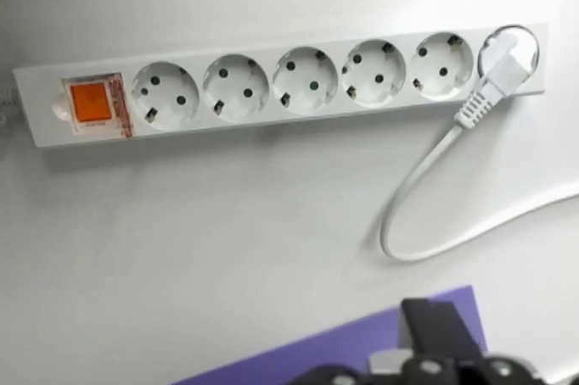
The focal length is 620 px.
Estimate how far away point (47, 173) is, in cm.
43.1
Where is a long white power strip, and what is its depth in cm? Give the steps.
Position in the image: (143, 97)
Opposite edges: (23, 108), (478, 66)
Apparent size = sqrt((478 - 23)^2 + (108 - 66)^2) = 457 px
True size: about 28.3 cm
Distance from the camera = focal length * true size / apparent size = 620 * 28.3 / 457 = 38.4 cm
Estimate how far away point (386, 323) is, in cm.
51.5
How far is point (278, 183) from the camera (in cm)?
45.4
